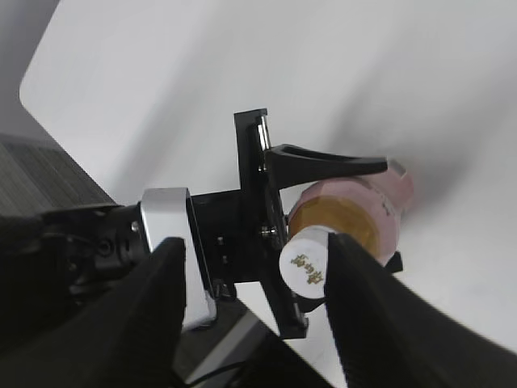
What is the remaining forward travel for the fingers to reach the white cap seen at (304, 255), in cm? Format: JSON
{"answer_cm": 4.6}
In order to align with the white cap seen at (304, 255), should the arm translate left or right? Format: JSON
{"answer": "right"}
